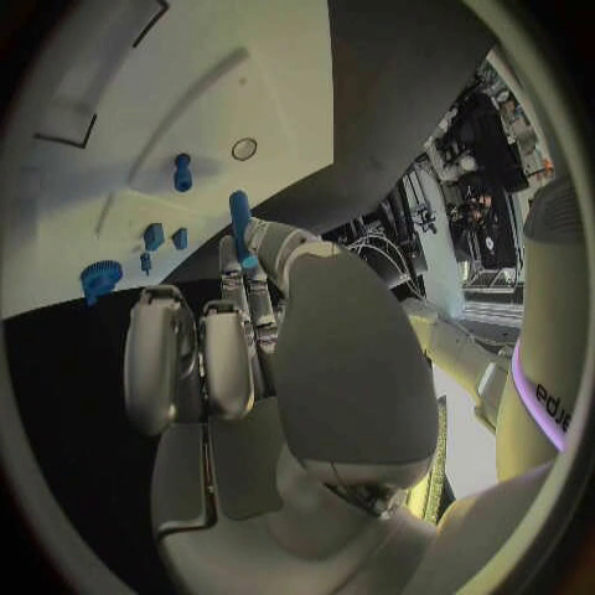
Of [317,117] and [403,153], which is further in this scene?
[403,153]

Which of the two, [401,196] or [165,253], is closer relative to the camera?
[165,253]

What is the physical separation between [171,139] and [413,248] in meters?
0.66

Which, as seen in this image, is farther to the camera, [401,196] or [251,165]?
[401,196]

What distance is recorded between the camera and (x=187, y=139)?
0.08 meters

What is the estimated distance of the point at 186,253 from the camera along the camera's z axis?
9.80 inches

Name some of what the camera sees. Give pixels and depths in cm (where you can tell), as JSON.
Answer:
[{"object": "slim blue peg", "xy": [238, 223]}, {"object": "short dumbbell-shaped pin", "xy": [184, 171], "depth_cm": 8.9}]

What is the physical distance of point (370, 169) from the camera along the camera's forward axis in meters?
0.25

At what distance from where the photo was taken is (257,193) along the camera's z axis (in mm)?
198

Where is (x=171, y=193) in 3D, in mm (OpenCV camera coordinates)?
(-112, -75, 116)

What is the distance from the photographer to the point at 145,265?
157 millimetres

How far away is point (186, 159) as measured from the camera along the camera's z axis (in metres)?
0.09

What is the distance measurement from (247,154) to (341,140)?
0.12 m

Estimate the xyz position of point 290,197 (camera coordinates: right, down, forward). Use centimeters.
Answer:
(-0.6, -12.9, 25.3)

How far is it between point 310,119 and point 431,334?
0.47 metres

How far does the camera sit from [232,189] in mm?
162

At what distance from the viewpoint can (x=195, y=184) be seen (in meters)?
0.12

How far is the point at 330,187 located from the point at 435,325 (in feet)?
1.27
